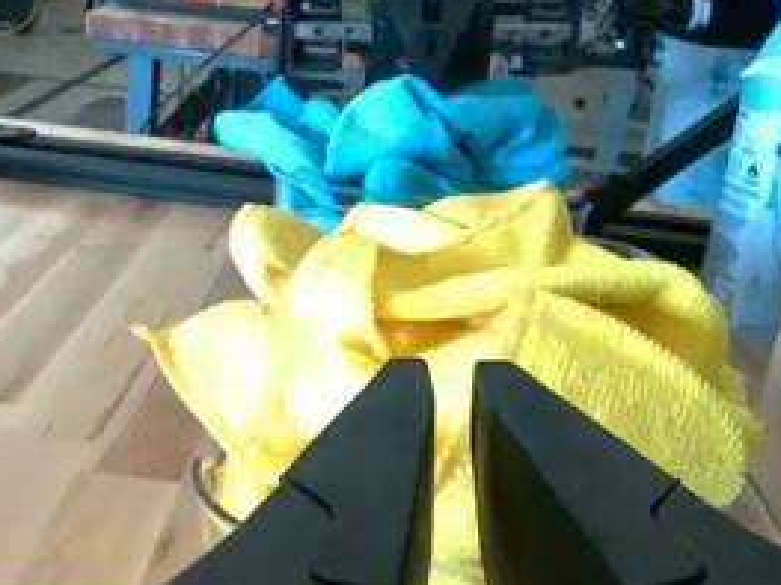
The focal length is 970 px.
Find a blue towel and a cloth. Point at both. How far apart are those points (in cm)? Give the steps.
Blue towel: at (414, 146), depth ~ 51.5 cm
Cloth: at (461, 283), depth ~ 28.3 cm
Difference in the image plane ~ 6.3 cm
Depth difference = 51.5 - 28.3 = 23.2 cm
Straight-line distance = sqrt(difference in the image plane**2 + depth difference**2) = sqrt(6.3**2 + 23.2**2) = 24.0 cm
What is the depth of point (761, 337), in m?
0.635
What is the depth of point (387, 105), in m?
0.518
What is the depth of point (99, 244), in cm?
65.6
